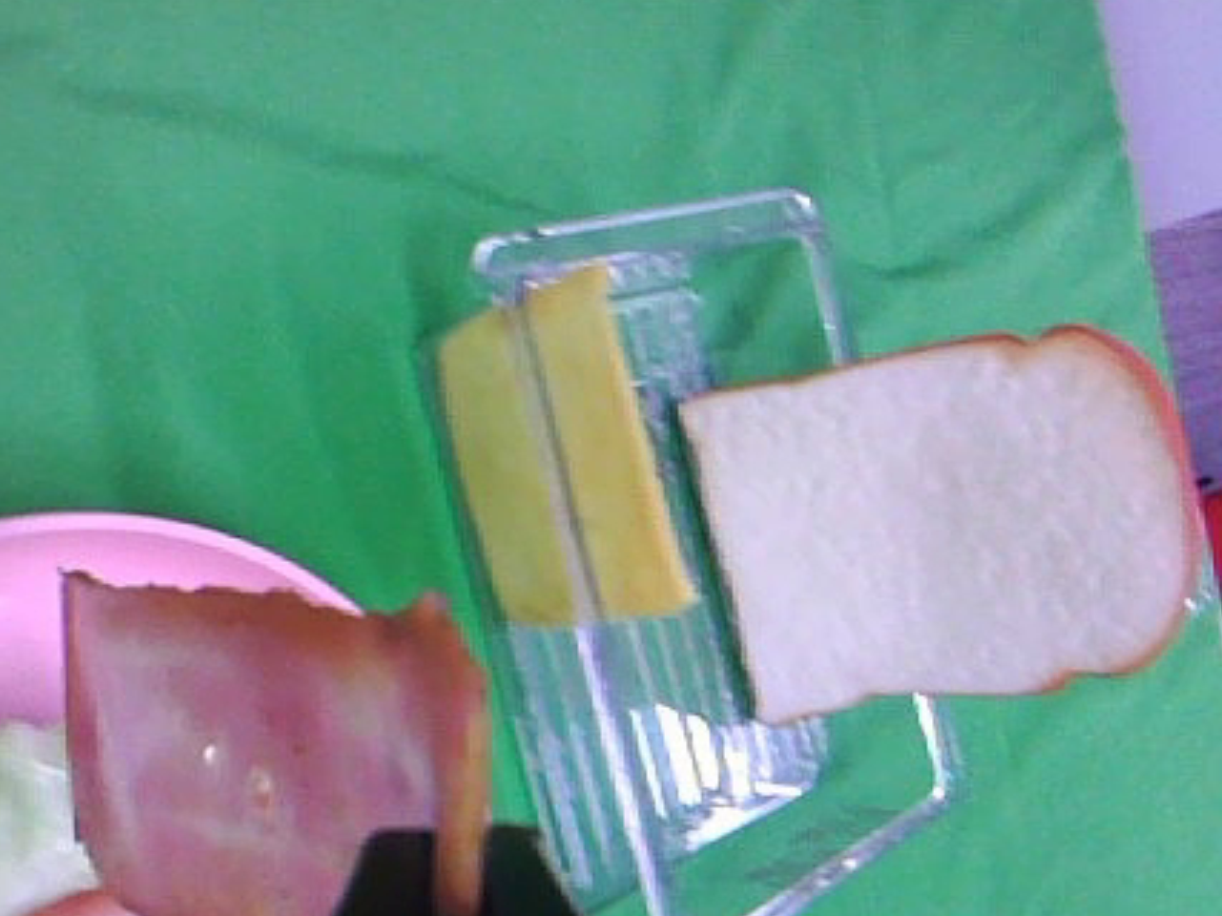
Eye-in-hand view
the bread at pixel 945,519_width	13.3 cm
